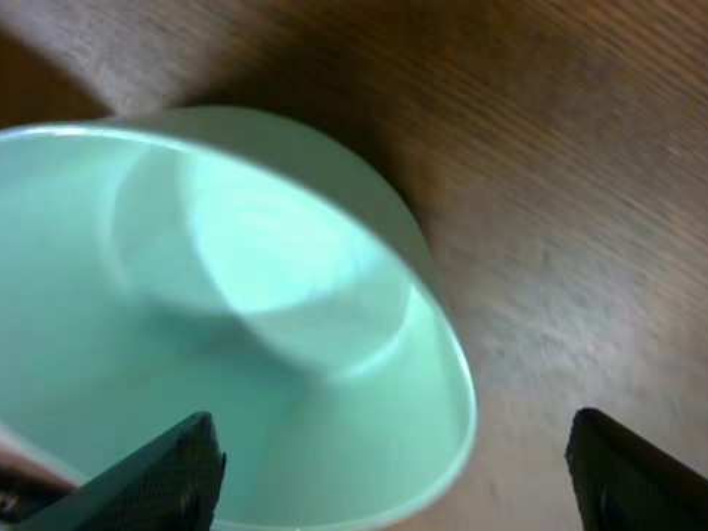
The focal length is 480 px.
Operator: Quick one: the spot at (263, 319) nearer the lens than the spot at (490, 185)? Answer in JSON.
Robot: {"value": false}
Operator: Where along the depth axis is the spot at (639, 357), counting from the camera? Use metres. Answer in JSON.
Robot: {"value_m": 0.138}
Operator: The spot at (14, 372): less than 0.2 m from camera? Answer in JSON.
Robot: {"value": true}
